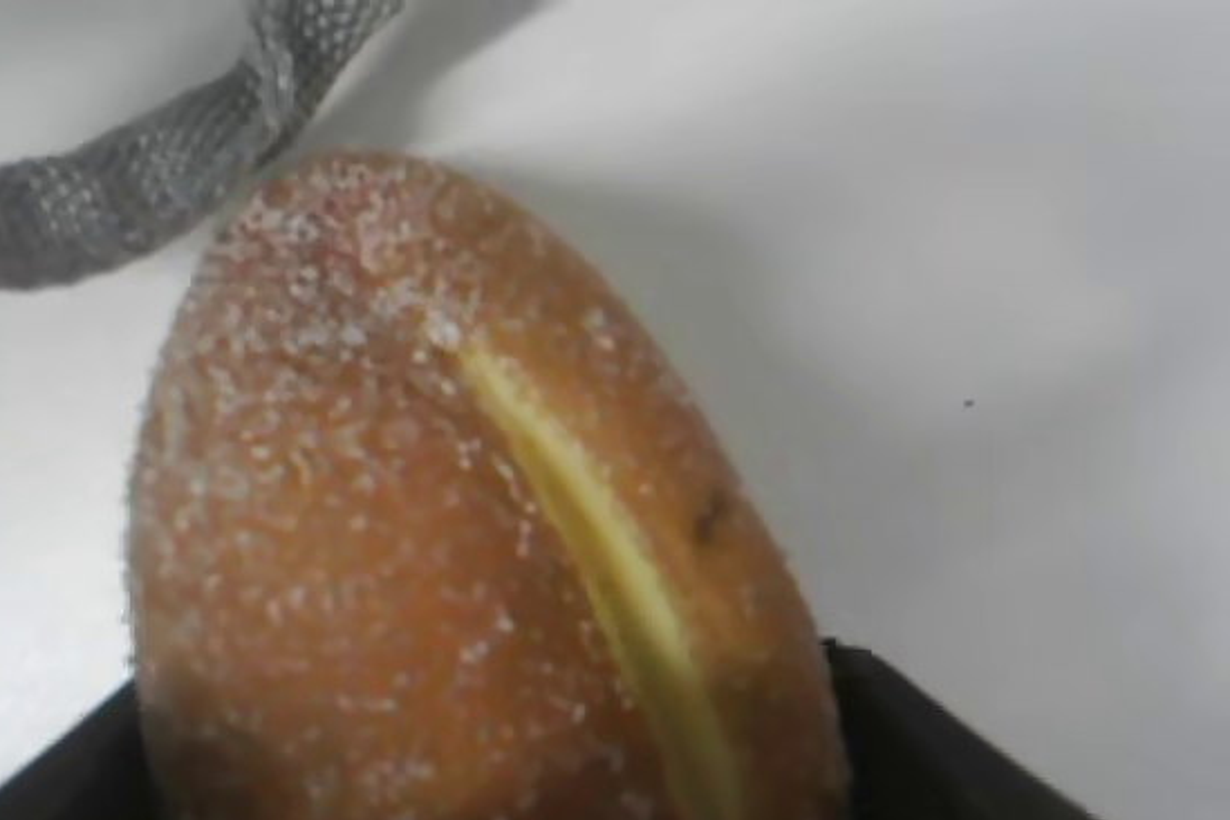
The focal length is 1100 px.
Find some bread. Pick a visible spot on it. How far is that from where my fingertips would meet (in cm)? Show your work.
Where the fingertips would meet: at (507, 727), depth ≈ 12.1 cm
Bread: at (469, 628), depth ≈ 8.5 cm
Ahead = object depth - fingertip depth = 8.5 - 12.1 = -3.6 cm
Right of the fingertips ≈ -0.3 cm
Down from the fingertips ≈ -1.5 cm
Total distance = √(ahead² + right² + down²) = √((-3.6)² + (-0.3)² + (-1.5)²) = 3.9 cm
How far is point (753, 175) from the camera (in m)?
0.150
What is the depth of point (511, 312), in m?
0.089
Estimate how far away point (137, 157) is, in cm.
12.8
